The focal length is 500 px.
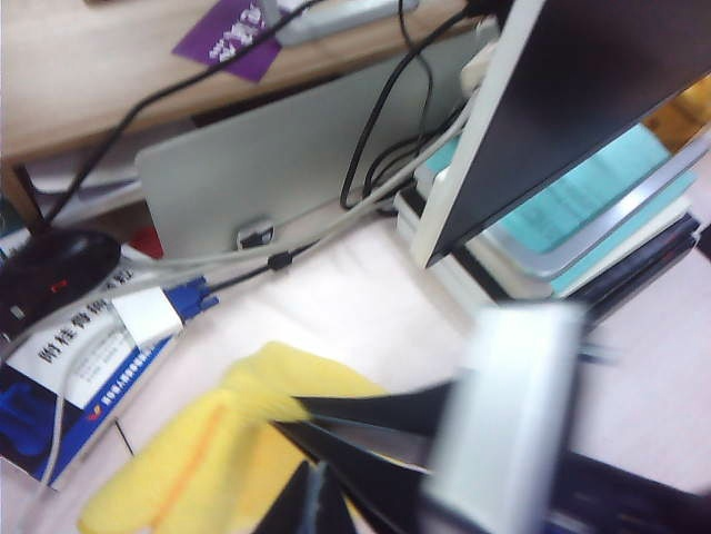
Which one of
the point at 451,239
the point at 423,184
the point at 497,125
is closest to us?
the point at 497,125

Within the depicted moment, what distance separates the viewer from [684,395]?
510 millimetres

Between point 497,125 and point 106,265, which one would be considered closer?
point 497,125

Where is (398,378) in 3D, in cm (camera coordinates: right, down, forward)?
(3.1, 10.3, 47.1)

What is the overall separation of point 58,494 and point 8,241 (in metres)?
0.20

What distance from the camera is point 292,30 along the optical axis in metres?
0.47

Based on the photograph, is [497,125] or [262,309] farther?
[262,309]

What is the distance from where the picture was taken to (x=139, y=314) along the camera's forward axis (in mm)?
428

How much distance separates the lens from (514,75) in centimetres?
20.7

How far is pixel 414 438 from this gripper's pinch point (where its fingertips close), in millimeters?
101

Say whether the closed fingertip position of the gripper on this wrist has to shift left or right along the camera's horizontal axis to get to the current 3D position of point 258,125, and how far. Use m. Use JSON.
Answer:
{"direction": "left", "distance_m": 0.076}

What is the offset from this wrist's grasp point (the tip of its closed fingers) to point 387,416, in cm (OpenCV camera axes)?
(1.8, 1.9, 9.9)

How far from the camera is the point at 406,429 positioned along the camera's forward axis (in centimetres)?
18.9

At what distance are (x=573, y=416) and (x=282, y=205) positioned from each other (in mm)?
426

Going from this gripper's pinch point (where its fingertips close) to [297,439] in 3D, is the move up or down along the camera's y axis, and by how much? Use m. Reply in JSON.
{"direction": "down", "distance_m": 0.030}

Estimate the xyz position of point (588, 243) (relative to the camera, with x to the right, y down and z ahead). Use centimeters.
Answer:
(20.4, -2.3, 46.2)

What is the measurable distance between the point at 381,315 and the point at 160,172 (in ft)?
0.79

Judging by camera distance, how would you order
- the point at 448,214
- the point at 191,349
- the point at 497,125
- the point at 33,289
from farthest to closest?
the point at 191,349 > the point at 33,289 > the point at 448,214 > the point at 497,125

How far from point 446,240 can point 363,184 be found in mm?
260

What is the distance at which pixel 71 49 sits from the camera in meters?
0.44

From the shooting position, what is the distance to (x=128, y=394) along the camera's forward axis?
41.2 centimetres

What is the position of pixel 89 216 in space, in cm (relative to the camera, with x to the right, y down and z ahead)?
(-24.1, -4.5, 44.3)

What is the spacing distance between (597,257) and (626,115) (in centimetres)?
14.5

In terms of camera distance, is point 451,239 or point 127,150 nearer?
point 451,239

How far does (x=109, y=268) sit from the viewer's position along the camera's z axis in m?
0.44

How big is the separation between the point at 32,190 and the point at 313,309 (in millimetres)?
258

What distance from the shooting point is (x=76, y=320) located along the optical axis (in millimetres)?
429
